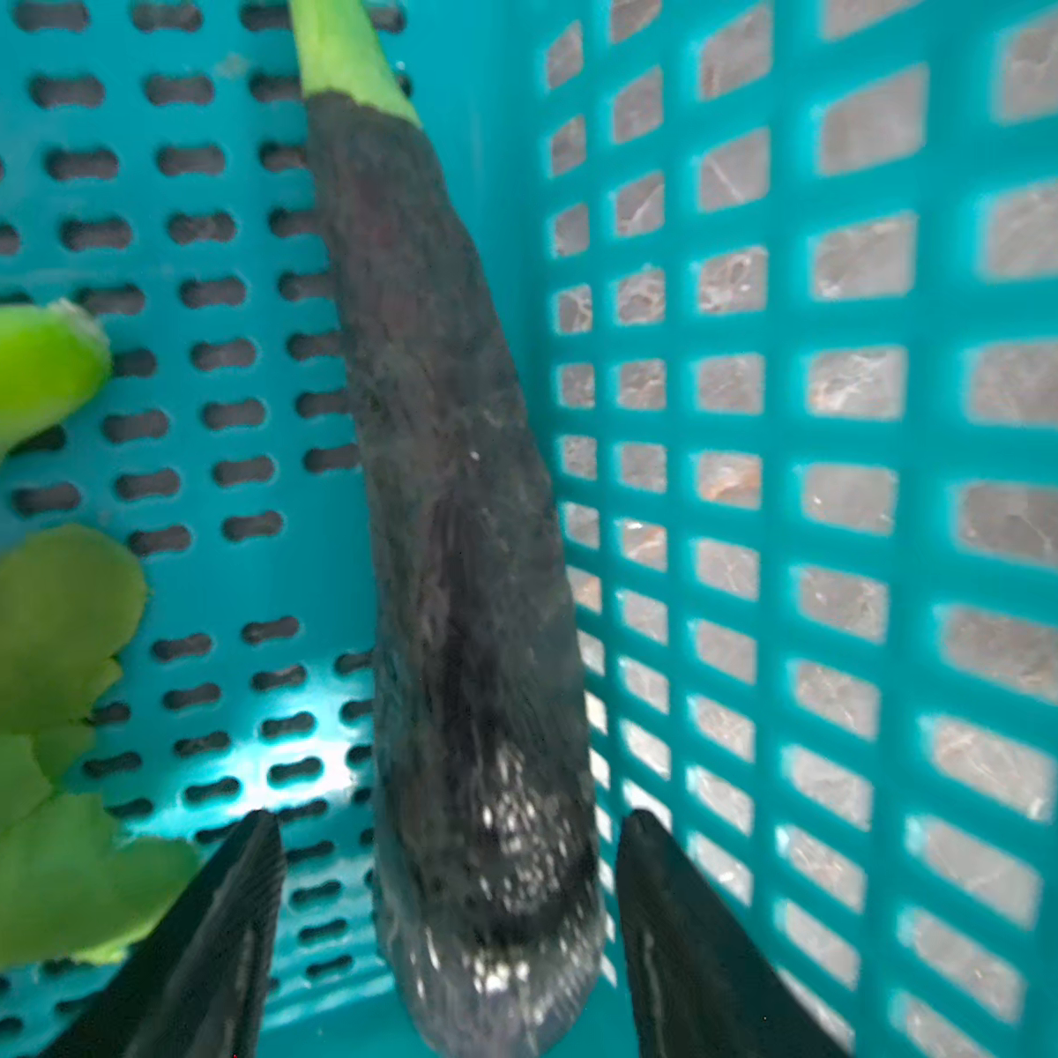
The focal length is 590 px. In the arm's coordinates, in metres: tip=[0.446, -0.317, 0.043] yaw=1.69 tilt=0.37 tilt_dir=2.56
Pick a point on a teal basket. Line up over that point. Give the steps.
Teal basket: at (814, 262)
Spot straight below the gripper: (408, 756)
Offset right in the image ≈ 0.035 m
Offset up in the image ≈ 0.080 m
Image right, in the arm's axes = (cos(yaw), sin(yaw)) = (cos(1.69), sin(1.69)) = (-0.119, 0.993)
Image up, in the arm's axes = (-sin(yaw), cos(yaw)) = (-0.993, -0.119)
Move = offset right · image right + offset up · image up = 0.035 · (-0.119, 0.993) + 0.080 · (-0.993, -0.119) = (-0.084, 0.025) m
New position = tip + move = (0.446, -0.317) + (-0.084, 0.025) = (0.362, -0.292) m
Distance to move = √((-0.084)² + 0.025²) = 0.088 m
Already lined up (within 0.02 m)? 0.088 ≥ 0.02, so no
